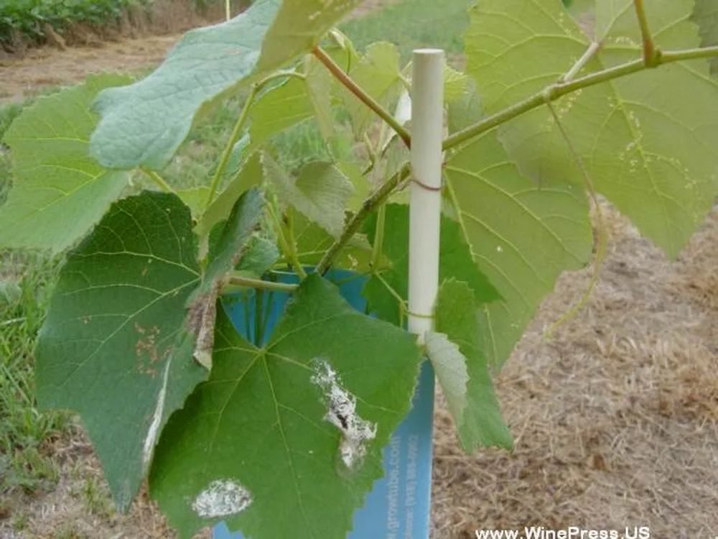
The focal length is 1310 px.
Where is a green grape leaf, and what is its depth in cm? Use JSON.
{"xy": [123, 334], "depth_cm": 63.3}
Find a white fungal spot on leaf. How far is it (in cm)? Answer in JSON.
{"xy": [343, 416], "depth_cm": 60.9}
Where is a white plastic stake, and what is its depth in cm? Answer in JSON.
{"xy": [426, 187], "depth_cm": 62.5}
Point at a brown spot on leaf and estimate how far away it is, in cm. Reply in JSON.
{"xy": [204, 323], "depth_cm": 59.9}
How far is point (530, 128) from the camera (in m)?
0.72
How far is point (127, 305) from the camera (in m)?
0.64
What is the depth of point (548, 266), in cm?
75.5
